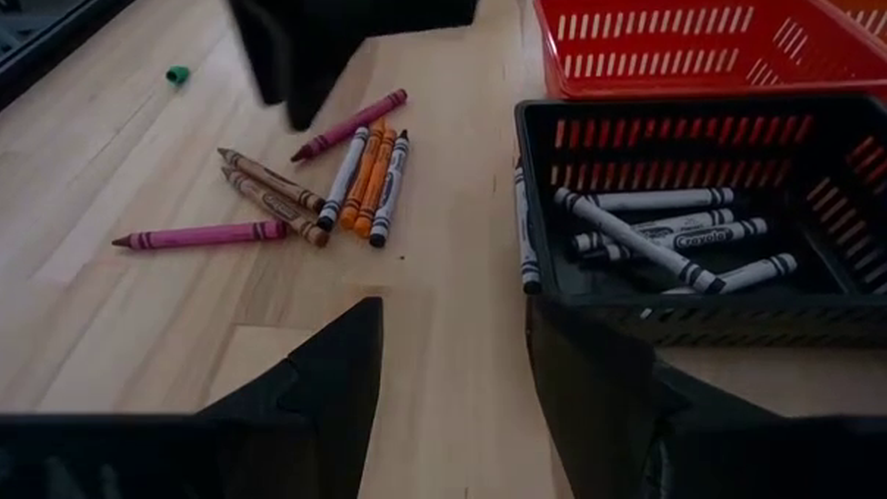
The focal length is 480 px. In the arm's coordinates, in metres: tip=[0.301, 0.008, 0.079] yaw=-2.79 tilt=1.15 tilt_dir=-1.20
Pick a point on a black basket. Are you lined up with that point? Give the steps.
Black basket: pixel (787, 147)
Spot straight below the gripper: (465, 464)
Gap right in the picture ≈ 0.162 m
Gap up in the picture ≈ 0.126 m
Picture right, in the arm's axes = (cos(yaw), sin(yaw)) = (cos(-2.79), sin(-2.79)) = (-0.939, -0.344)
Picture up, in the arm's axes = (-sin(yaw), cos(yaw)) = (0.344, -0.939)
Move = gap right * picture right + gap up * picture up = 0.162 * (-0.939, -0.344) + 0.126 * (0.344, -0.939) = (-0.109, -0.174) m
Goal = tip + move = (0.301, 0.008) + (-0.109, -0.174) = (0.192, -0.166) m
Length of the move = sqrt((-0.109)^2 + (-0.174)^2) = 0.205 m
Lined up (within 0.02 m)? 0.205 >= 0.02, so no
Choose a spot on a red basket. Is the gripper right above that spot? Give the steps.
Red basket: pixel (726, 38)
Spot straight below the gripper: (465, 464)
Gap right in the picture ≈ 0.179 m
Gap up in the picture ≈ 0.233 m
Picture right, in the arm's axes = (cos(yaw), sin(yaw)) = (cos(-2.79), sin(-2.79)) = (-0.939, -0.344)
Picture up, in the arm's axes = (-sin(yaw), cos(yaw)) = (0.344, -0.939)
Move = gap right * picture right + gap up * picture up = 0.179 * (-0.939, -0.344) + 0.233 * (0.344, -0.939) = (-0.088, -0.280) m
Goal = tip + move = (0.301, 0.008) + (-0.088, -0.280) = (0.213, -0.272) m
Length of the move = sqrt((-0.088)^2 + (-0.280)^2) = 0.294 m
Lined up (within 0.02 m)? 0.294 >= 0.02, so no
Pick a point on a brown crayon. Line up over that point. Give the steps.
Brown crayon: pixel (262, 197)
Spot straight below the gripper: (465, 464)
Gap right in the picture ≈ -0.102 m
Gap up in the picture ≈ 0.140 m
Picture right, in the arm's axes = (cos(yaw), sin(yaw)) = (cos(-2.79), sin(-2.79)) = (-0.939, -0.344)
Picture up, in the arm's axes = (-sin(yaw), cos(yaw)) = (0.344, -0.939)
Move = gap right * picture right + gap up * picture up = -0.102 * (-0.939, -0.344) + 0.140 * (0.344, -0.939) = (0.144, -0.096) m
Goal = tip + move = (0.301, 0.008) + (0.144, -0.096) = (0.445, -0.088) m
Length of the move = sqrt(0.144^2 + (-0.096)^2) = 0.173 m
Already lined up (within 0.02 m)? 0.173 >= 0.02, so no
